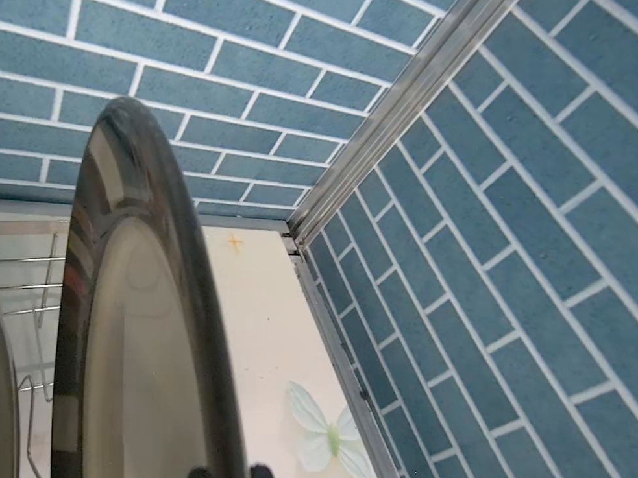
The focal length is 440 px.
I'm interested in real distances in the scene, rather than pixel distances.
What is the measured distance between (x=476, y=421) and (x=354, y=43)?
1.240 ft

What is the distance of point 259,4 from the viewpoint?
15.05 inches

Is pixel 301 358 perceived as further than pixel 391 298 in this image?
No

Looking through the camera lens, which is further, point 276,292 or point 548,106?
point 276,292

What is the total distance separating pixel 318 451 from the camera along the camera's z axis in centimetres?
44.6

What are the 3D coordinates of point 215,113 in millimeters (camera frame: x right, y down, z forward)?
(-110, -123, 451)

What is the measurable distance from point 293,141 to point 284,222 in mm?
152

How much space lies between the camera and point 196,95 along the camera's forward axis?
1.386ft

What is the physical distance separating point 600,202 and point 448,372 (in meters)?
0.206

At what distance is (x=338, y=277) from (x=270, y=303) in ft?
0.459

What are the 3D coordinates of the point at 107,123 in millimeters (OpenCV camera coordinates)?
(-65, -33, 124)

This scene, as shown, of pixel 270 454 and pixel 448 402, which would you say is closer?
pixel 270 454

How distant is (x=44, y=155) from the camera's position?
1.289 ft

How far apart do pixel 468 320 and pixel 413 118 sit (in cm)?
22.2

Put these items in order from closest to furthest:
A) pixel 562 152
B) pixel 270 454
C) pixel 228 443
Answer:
pixel 228 443 → pixel 270 454 → pixel 562 152

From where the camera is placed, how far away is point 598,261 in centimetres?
41.6

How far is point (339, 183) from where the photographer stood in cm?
59.5

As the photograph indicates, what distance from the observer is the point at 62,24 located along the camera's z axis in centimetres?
31.2

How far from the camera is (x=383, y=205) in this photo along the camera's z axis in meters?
0.580

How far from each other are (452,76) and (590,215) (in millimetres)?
194

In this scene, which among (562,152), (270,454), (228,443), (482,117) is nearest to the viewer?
(228,443)

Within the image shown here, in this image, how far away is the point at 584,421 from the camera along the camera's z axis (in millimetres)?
416

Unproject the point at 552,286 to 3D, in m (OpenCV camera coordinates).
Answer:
(0.197, 0.039, 0.439)
